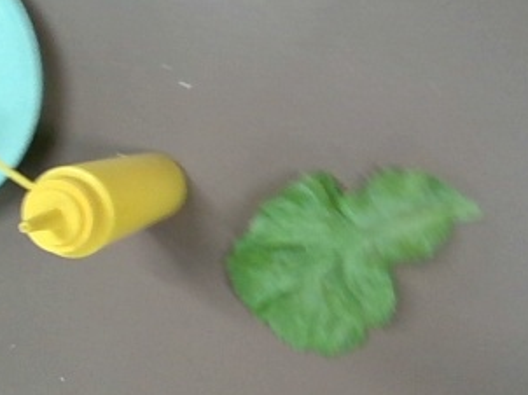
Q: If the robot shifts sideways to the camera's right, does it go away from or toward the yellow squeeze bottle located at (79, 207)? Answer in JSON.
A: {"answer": "away from"}
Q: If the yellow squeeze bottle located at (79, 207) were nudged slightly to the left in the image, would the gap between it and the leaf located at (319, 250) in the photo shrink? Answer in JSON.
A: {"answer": "no"}
